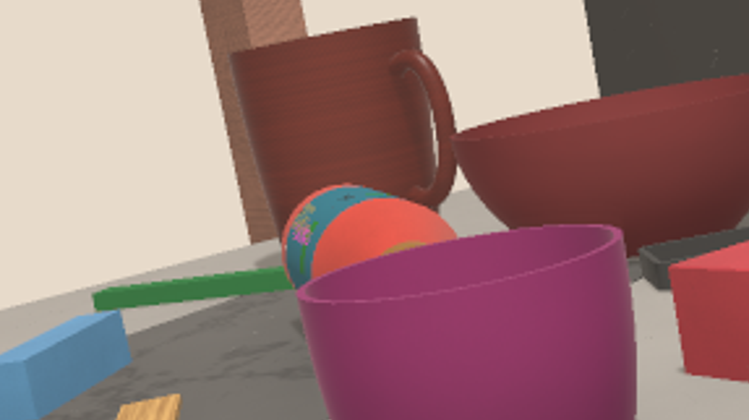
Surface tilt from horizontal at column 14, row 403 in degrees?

90

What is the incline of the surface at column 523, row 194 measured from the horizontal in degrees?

64

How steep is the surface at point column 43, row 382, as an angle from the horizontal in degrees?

89

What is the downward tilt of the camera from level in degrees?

6

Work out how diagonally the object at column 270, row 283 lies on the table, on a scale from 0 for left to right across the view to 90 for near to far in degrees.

26

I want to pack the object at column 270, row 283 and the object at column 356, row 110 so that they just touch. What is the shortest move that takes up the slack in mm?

25

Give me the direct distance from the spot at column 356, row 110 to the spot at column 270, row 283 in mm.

93

